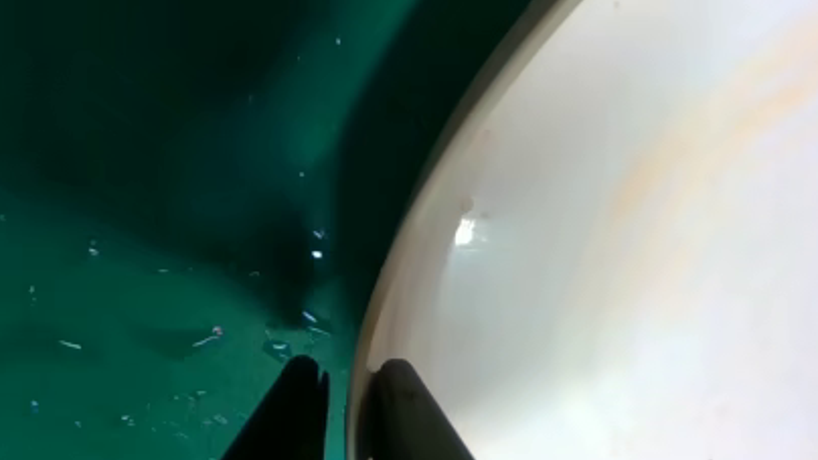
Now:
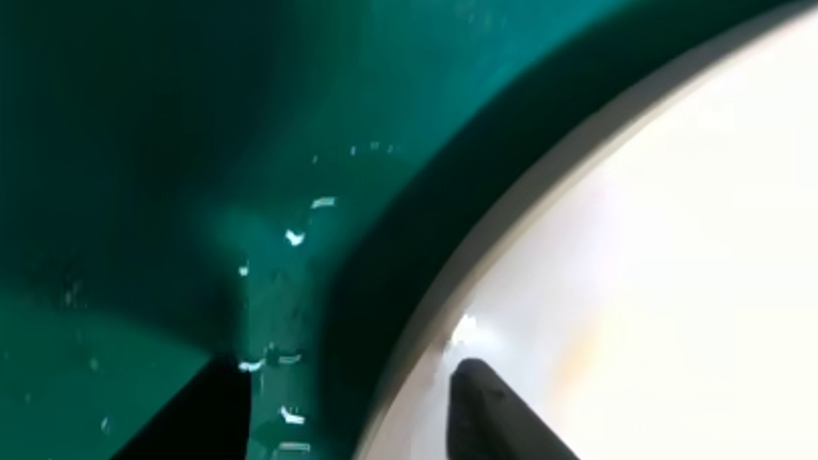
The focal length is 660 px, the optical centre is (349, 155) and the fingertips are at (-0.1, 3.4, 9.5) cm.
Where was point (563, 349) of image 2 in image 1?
[625, 171]
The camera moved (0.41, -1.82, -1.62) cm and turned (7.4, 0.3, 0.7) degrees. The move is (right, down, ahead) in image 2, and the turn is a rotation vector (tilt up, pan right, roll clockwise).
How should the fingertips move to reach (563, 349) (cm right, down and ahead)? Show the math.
Same point in image 1: (625, 171)
Lens distortion: small
Without the rotation = (625, 171) rotated by (-7.4, -0.3, -0.7) degrees = (625, 254)
Disparity in y = 254 − 349 = -95 px
Pixels from centre = 254 − 155 = 99 px
Depth = (focal length × move down − pixels from centre × move ahead) / disparity = (660 × (-1.82) − 99 × (-1.62)) / (-95) = (-1201.2 − (-160.38)) / (-95) = -1040.82 / (-95) = 11.0 cm
Right of the camera = (x − centre x) × depth / focal length = (563 − 349) × 11.0 / 660 = 3.6 cm
Down from the camera = (y − centre y) × depth / focal length = (349 − 155) × 11.0 / 660 = 3.2 cm
From the fingertips = (right, down, depth) − fingertips = (3.6, 3.2, 11.0) − (-0.1, 3.4, 9.5) = (3.7, -0.2, 1.5) cm
Would closing now pinch that exact spot? maybe
